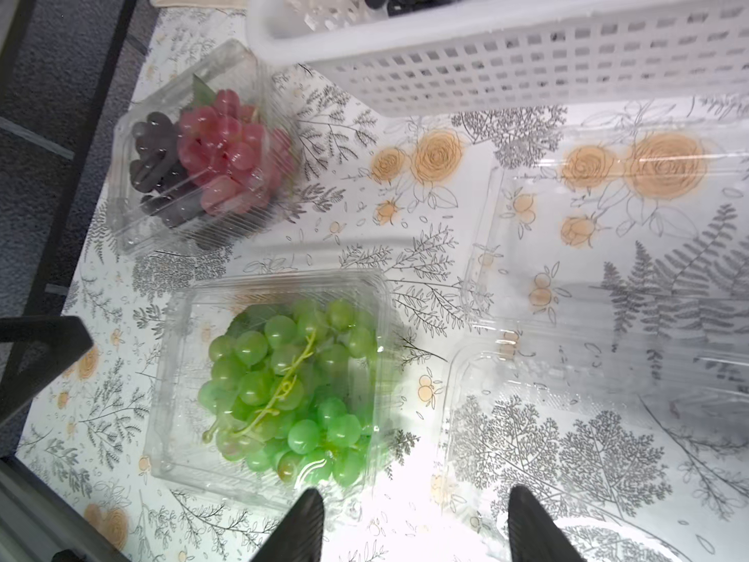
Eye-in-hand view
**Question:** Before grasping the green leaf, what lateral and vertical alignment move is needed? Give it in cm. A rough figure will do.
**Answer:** Approximately 17 cm left and 11 cm up.

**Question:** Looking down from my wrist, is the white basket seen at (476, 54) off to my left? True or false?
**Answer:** False

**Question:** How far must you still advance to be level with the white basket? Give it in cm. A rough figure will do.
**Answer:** About 16 cm.

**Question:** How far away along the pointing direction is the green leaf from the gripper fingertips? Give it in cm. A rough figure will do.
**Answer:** The green leaf: 26 cm.

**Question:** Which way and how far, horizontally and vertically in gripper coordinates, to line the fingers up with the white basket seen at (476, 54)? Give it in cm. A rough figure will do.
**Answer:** It's 3 cm right and 12 cm up in the gripper's frame.

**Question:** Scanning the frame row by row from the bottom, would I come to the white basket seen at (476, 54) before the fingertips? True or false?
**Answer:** False.

